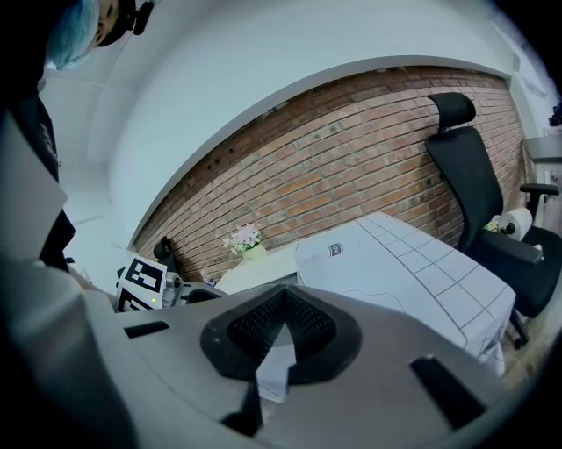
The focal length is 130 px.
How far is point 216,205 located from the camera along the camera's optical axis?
81.2cm

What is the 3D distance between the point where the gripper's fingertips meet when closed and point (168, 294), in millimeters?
190

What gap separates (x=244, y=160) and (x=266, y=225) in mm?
390

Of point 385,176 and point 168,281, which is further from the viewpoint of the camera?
point 385,176

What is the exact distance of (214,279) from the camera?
100.1cm

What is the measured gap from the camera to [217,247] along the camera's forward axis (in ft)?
2.95

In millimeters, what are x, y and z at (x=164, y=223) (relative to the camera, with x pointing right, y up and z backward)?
(-1157, -10, -1046)

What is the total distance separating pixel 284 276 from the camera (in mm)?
295

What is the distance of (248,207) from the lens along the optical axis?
0.75 m

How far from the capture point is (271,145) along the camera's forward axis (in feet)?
2.07

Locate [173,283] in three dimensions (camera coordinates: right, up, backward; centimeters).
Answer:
(-17.3, -9.8, -16.4)

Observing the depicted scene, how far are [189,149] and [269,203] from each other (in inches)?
22.47

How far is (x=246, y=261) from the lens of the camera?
672 millimetres

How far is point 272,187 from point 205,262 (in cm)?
83.5

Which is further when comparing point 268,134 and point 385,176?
point 268,134

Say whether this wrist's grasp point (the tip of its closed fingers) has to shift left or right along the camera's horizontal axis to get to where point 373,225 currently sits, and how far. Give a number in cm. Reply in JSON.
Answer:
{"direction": "right", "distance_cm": 35.9}

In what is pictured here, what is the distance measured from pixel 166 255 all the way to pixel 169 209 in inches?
16.47

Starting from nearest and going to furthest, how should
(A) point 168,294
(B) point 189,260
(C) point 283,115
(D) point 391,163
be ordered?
(A) point 168,294
(D) point 391,163
(C) point 283,115
(B) point 189,260

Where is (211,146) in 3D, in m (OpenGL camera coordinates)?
(-0.407, 0.428, -0.641)

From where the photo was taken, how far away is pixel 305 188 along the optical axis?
64.2 centimetres

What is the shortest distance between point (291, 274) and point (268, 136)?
0.67 metres

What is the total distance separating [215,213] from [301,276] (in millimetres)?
762

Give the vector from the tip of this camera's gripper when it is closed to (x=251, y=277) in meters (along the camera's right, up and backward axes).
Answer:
(-0.079, -0.098, -0.235)

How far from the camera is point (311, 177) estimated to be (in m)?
0.62

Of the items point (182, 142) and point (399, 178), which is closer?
point (399, 178)

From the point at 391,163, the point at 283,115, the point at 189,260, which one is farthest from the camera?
the point at 189,260

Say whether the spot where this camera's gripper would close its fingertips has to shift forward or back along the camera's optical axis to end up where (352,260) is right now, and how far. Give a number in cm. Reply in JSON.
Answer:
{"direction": "forward", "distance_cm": 23.1}
